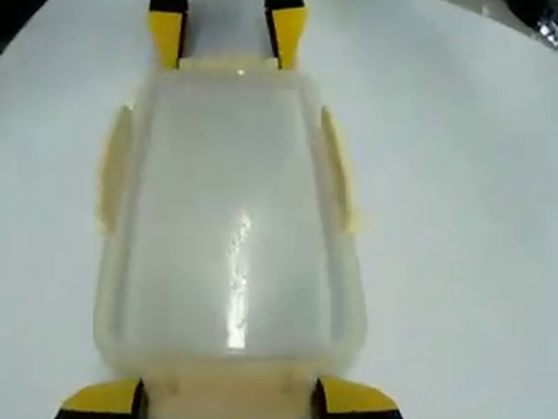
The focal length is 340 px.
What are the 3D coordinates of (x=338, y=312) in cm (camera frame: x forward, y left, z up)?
(13.9, -2.6, -4.3)

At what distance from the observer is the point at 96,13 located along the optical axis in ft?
0.824

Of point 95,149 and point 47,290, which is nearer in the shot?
point 47,290

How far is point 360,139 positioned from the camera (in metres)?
0.194

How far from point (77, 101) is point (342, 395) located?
220 mm

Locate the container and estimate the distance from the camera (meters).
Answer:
(229, 226), 0.151 meters

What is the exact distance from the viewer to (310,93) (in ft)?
0.679

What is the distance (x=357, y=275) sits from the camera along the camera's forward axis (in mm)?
150

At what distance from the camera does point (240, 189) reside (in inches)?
6.41

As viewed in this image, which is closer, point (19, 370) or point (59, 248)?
point (19, 370)

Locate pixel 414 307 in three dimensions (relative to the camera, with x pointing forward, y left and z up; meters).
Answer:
(0.146, -0.065, -0.045)

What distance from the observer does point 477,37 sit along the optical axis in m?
0.333

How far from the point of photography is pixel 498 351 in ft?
0.459

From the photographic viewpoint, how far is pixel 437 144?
20.5cm

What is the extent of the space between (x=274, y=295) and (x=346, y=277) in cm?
3.4

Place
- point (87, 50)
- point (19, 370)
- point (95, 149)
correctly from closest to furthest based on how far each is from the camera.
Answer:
point (19, 370)
point (95, 149)
point (87, 50)

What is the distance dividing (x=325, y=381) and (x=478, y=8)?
3.676 m

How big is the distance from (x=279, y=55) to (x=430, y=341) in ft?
0.590
